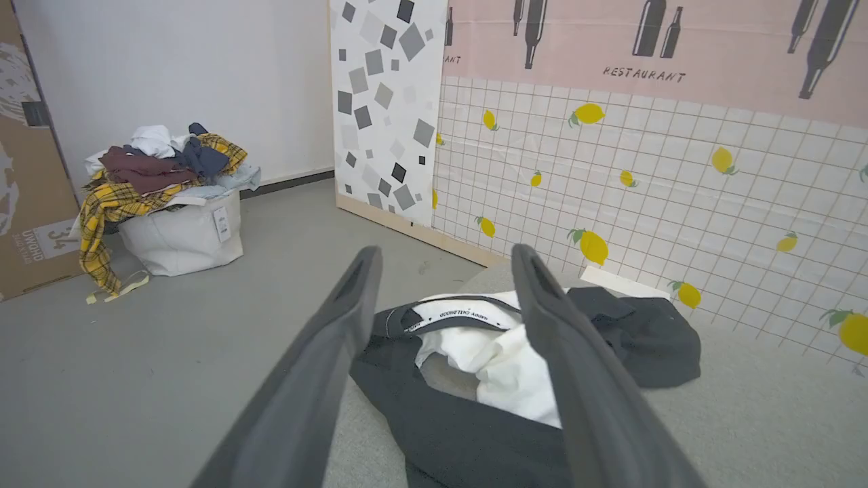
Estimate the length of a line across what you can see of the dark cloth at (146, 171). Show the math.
Actual size ≈ 11.1 cm
Edge pixels: (142, 194), (150, 156)
Size in the image = √((150 − 142)² + (194 − 156)²) = 39 px
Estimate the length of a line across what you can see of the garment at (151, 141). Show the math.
Actual size ≈ 12.0 cm
Edge pixels: (130, 143), (171, 140)
Size in the image = √((171 − 130)² + (143 − 140)²) = 41 px
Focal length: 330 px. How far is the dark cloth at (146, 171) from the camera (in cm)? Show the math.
Depth = focal length × actual size ÷ size in the image = 330 × 11.1 ÷ 39 = 93.9 cm
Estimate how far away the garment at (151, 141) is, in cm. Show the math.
Depth = focal length × actual size ÷ size in the image = 330 × 12.0 ÷ 41 = 96.6 cm
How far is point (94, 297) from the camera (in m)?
0.99
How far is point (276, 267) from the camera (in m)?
1.20
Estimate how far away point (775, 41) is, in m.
0.63
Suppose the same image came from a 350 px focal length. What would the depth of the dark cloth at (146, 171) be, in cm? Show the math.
Depth = focal length × actual size ÷ size in the image = 350 × 11.1 ÷ 39 = 99.6 cm
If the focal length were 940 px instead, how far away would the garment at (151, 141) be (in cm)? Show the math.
Depth = focal length × actual size ÷ size in the image = 940 × 12.0 ÷ 41 = 275.1 cm
